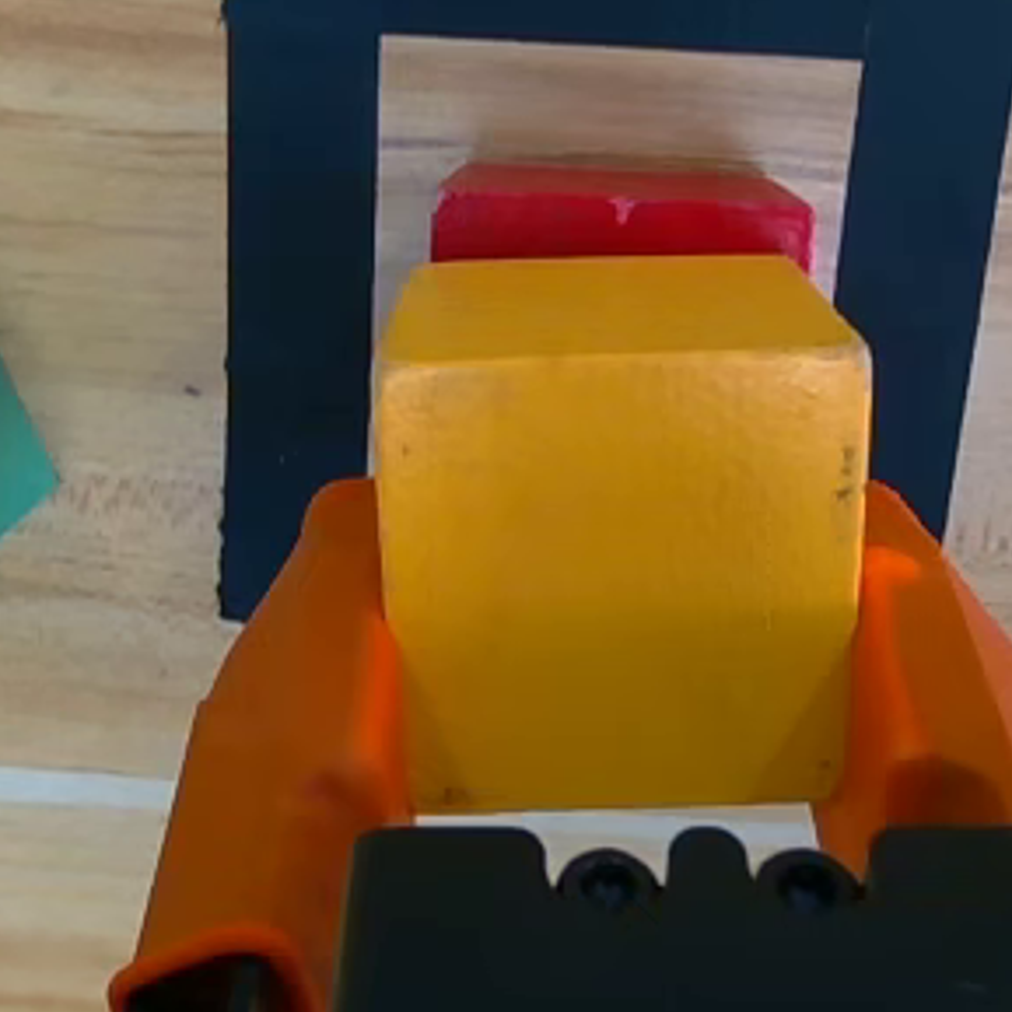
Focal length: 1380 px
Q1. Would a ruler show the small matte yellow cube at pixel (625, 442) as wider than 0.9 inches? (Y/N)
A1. Y

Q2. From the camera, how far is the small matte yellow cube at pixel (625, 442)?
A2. Somewhere near 4.2 inches.

